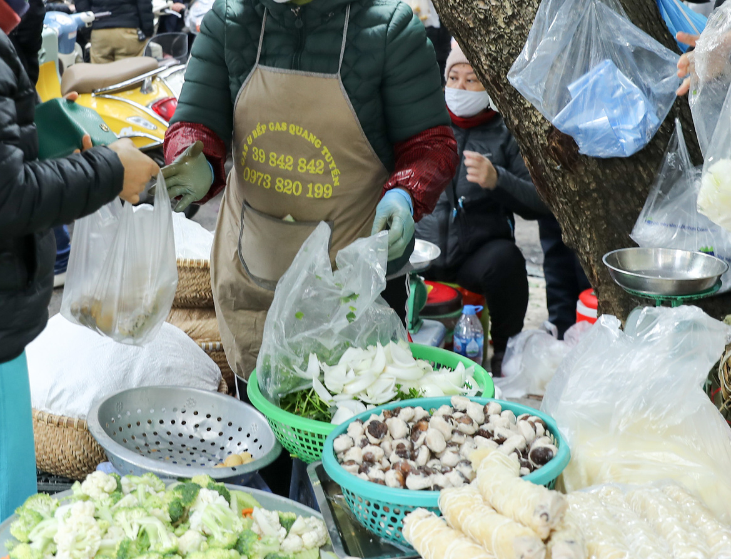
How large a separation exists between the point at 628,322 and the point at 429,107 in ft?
2.81

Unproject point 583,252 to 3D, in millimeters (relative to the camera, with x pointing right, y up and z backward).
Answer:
(667, 82, -2985)

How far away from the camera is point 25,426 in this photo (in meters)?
2.21

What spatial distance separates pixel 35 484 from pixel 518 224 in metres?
5.44

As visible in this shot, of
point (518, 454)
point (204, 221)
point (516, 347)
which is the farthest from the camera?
point (204, 221)

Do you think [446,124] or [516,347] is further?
[516,347]

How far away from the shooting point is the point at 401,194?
243 centimetres

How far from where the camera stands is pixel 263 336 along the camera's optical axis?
245cm

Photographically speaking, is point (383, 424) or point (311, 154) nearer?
point (383, 424)

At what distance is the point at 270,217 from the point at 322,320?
0.52 metres

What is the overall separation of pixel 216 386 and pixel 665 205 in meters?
1.42

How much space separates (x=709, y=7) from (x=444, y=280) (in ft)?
7.10

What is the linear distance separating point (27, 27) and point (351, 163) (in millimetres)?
2139

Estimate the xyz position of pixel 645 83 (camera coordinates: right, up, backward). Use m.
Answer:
(0.75, 0.52, -2.58)

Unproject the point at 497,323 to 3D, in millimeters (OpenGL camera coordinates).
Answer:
(573, -189, -4277)

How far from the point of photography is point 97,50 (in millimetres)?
9523

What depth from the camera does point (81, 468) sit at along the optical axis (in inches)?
112

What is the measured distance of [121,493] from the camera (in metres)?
2.08

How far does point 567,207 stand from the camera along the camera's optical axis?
294cm

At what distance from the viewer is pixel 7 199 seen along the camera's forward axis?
74.2 inches

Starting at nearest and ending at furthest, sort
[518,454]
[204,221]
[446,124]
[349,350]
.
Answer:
[518,454] → [349,350] → [446,124] → [204,221]

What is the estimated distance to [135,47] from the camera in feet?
31.1

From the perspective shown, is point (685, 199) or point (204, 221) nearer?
point (685, 199)
